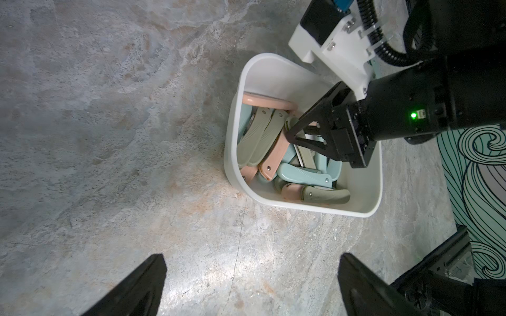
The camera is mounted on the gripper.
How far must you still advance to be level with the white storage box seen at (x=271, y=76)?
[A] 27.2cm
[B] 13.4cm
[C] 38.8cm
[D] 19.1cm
D
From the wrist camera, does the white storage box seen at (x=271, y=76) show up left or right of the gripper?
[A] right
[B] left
A
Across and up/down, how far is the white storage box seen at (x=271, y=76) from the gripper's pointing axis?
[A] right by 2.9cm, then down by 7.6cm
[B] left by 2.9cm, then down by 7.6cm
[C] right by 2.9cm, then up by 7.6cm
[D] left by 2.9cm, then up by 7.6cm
C
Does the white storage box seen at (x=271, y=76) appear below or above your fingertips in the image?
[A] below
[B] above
B
